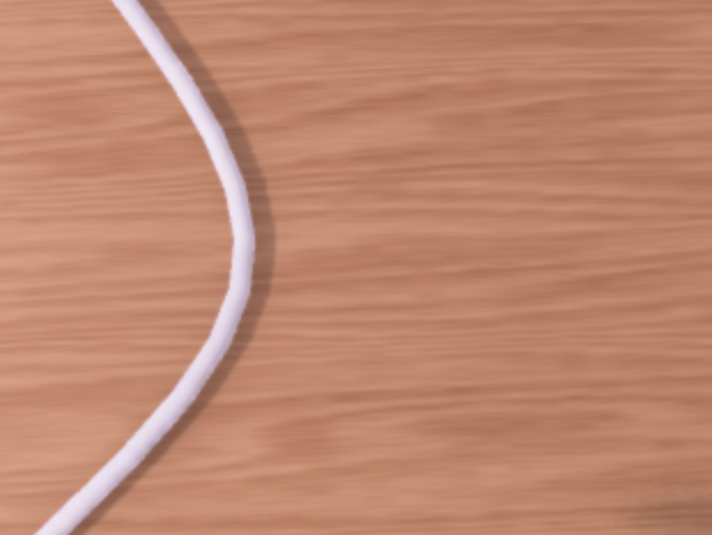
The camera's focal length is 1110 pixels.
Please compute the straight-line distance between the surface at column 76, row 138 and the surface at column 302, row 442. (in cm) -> 8.5 cm
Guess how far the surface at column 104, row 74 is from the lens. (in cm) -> 25.6 cm
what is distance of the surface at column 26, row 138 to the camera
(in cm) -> 25.4 cm
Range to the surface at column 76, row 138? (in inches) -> 10.0 in
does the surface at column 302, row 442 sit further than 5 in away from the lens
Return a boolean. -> true
